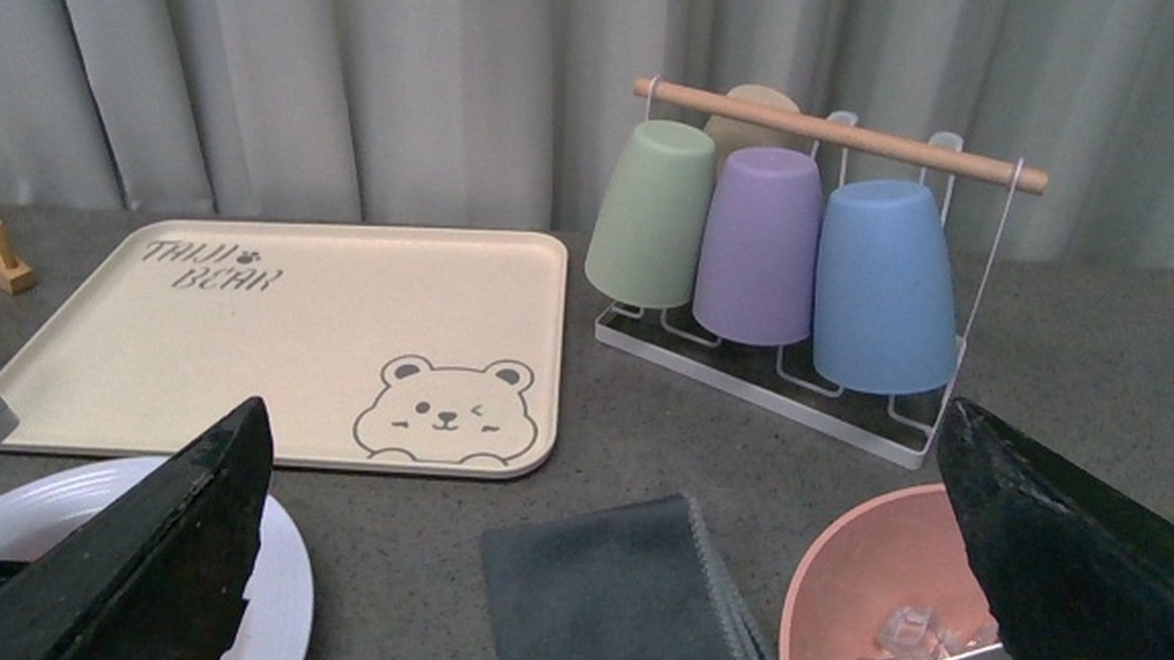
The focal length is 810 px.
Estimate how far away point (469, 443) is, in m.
0.508
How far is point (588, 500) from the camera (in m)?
0.470
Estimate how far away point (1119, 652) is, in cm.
7.4
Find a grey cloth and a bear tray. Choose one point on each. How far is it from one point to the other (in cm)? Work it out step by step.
Grey cloth: pixel (614, 601), depth ≈ 40.0 cm
Bear tray: pixel (310, 326), depth ≈ 61.6 cm
Offset in the image plane ≈ 23.4 cm
Depth offset = 61.6 − 40.0 = 21.6 cm
Straight-line distance = √(offset in the image plane² + depth offset²) = √(23.4² + 21.6²) = 31.8 cm
